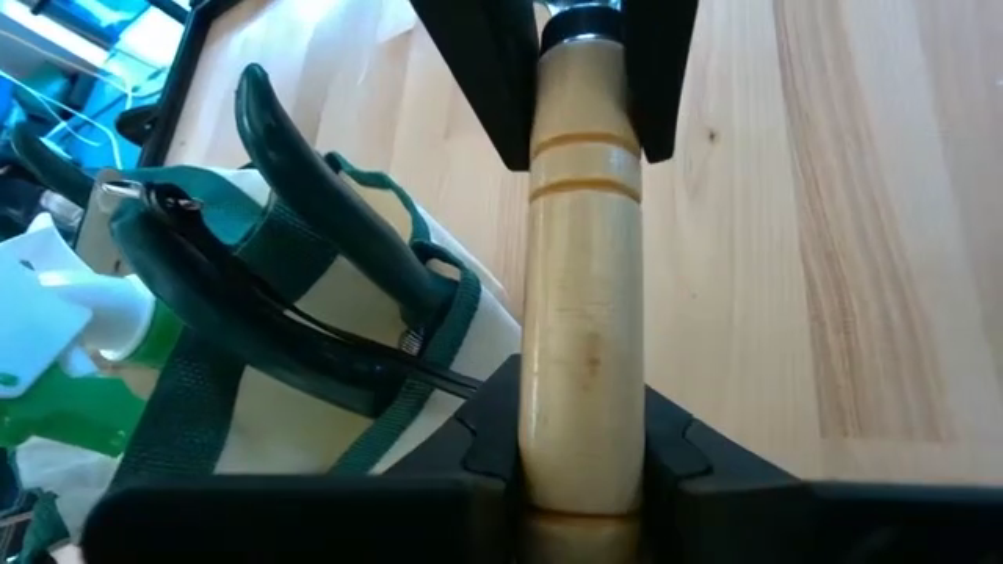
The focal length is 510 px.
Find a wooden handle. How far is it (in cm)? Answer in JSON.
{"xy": [583, 339], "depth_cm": 6.6}
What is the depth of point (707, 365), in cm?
19.7
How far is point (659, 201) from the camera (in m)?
0.230
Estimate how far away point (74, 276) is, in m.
0.145
